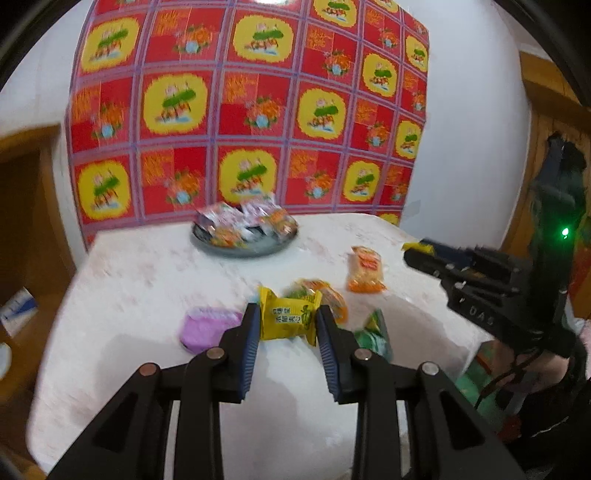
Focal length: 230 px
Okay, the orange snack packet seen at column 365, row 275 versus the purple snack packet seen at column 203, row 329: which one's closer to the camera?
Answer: the purple snack packet
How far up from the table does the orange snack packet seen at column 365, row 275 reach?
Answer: 0.9 in
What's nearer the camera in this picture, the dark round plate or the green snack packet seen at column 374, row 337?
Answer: the green snack packet
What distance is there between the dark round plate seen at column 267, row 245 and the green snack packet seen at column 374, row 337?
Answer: 8.7 in
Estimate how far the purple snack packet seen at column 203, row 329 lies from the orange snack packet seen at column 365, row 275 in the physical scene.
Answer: 8.1 in
